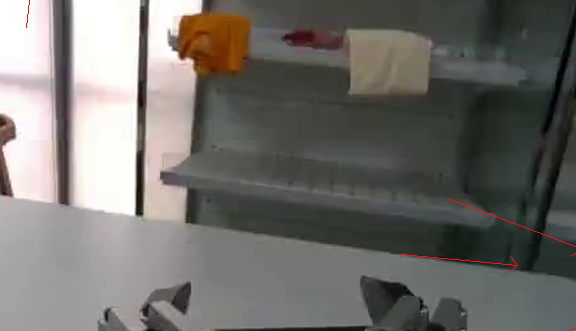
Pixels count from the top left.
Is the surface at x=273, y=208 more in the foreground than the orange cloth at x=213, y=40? Nope.
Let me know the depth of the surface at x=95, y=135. Approx. 72.8in.
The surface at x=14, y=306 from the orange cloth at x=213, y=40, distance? Approx. 33.7in.
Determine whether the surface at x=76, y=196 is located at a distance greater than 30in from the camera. Yep.
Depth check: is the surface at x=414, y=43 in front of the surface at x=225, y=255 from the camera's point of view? Nope.
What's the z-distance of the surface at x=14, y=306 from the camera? Approx. 14.8in.
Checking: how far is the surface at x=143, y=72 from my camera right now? Approx. 42.0in.
